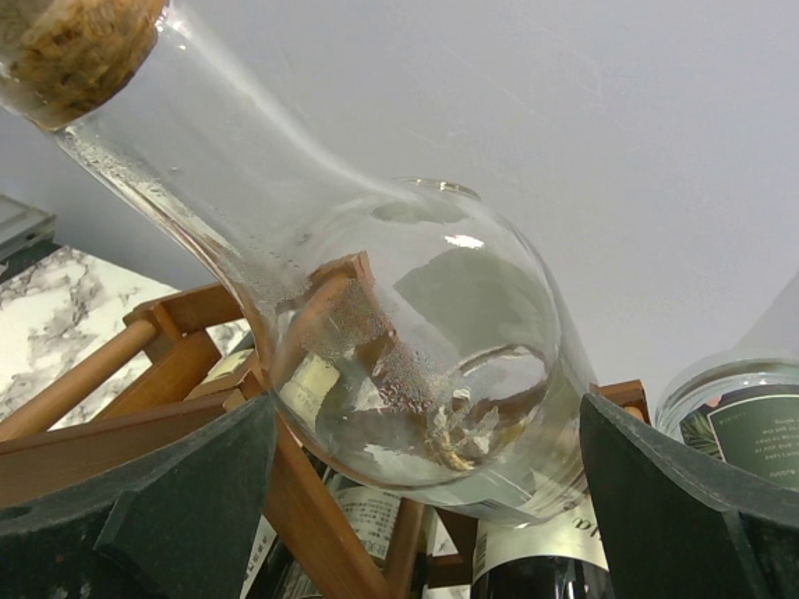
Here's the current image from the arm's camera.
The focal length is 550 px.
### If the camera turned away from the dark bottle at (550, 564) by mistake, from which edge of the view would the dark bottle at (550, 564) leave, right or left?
right

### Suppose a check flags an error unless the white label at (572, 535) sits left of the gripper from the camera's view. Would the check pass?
no

